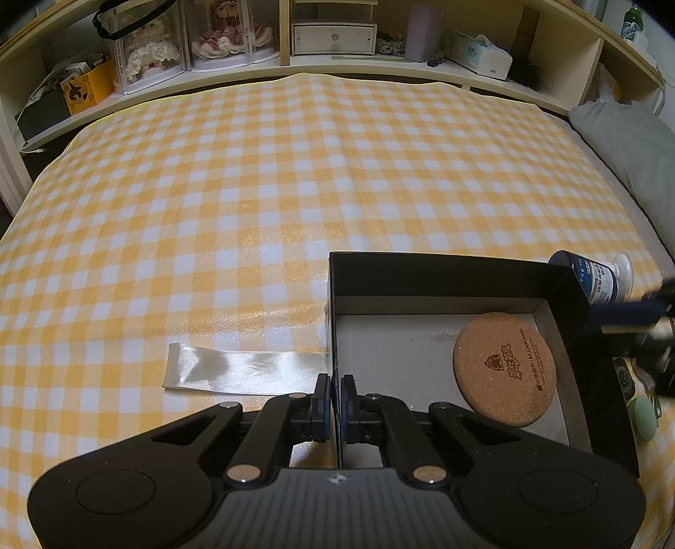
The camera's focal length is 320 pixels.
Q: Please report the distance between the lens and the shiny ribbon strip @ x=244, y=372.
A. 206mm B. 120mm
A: A
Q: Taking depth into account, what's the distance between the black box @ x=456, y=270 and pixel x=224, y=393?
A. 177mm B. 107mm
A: A
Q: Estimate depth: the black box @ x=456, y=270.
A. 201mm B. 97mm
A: A
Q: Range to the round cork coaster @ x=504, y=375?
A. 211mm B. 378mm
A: A
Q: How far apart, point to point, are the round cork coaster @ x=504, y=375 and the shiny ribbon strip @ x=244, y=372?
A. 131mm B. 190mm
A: B
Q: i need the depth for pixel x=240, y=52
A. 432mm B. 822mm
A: A
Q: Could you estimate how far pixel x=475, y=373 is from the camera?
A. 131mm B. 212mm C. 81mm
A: B
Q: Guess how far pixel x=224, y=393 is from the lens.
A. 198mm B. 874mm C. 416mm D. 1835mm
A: A
